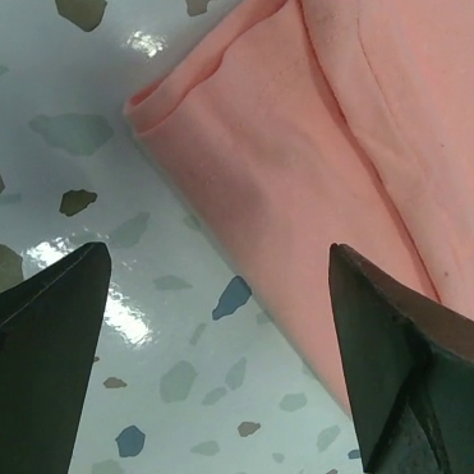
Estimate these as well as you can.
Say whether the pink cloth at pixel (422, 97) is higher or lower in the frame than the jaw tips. Higher
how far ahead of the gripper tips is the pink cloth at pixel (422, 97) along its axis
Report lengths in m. 0.077 m
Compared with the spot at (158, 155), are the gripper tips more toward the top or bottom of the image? Bottom
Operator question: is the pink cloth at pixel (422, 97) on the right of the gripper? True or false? True
